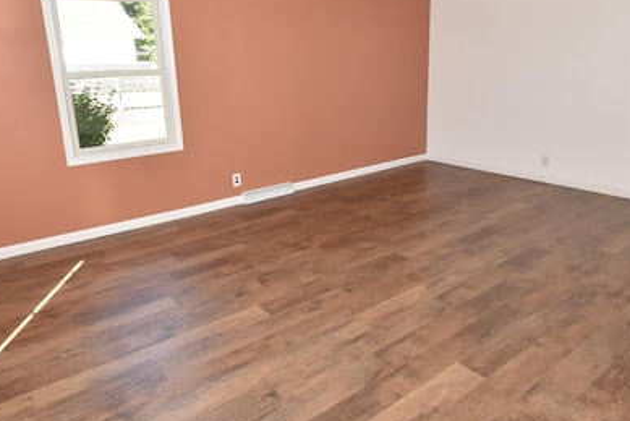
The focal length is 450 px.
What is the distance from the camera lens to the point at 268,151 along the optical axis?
15.5 feet

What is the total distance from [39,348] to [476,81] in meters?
5.17

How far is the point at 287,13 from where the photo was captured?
4.45 m

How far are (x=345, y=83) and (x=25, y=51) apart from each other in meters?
3.17

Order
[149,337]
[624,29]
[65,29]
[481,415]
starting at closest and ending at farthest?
[481,415] → [149,337] → [65,29] → [624,29]

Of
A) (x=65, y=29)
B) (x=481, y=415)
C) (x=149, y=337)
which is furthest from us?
(x=65, y=29)

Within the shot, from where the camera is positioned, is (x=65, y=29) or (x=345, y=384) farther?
(x=65, y=29)

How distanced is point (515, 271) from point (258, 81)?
2891 millimetres

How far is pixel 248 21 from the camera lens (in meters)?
4.21

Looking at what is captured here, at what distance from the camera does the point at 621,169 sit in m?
4.54

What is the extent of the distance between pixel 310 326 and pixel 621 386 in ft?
4.89

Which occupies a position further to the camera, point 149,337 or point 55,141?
point 55,141

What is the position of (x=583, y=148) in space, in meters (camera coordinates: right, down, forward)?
(2.85, -0.68, 4.75)

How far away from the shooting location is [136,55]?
377 cm

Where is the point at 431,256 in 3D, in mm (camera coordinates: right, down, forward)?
(860, 327, 3385)

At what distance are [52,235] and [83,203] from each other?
13.4 inches

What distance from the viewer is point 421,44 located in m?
5.75

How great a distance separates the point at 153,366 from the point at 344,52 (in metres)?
3.91

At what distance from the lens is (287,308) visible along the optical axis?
2790mm

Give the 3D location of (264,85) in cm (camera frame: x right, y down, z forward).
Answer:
(-51, -129, 448)

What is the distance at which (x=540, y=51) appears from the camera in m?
4.82

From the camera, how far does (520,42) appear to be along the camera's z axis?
495cm

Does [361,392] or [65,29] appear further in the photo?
[65,29]
